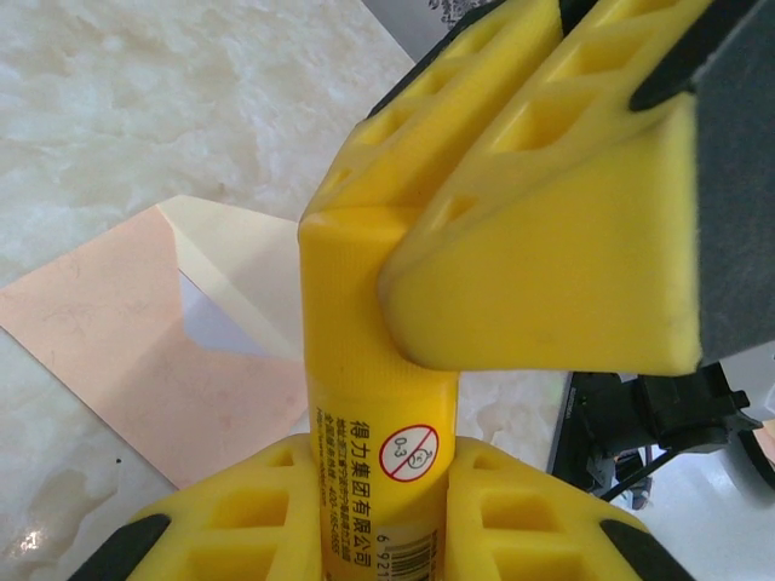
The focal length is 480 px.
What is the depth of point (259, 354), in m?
0.304
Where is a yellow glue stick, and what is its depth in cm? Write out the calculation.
Location: (380, 410)
Edge pixels: (309, 397), (456, 390)
Apparent size = √((456 - 309)² + (397 - 390)²) = 147 px
Physical size ≈ 2.3 cm
Distance = focal length · physical size / apparent size = 480 · 2.3 / 147 = 7.5 cm
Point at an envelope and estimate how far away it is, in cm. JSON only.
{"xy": [197, 402], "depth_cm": 26.8}
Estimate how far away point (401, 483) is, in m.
0.074
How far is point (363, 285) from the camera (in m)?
0.065
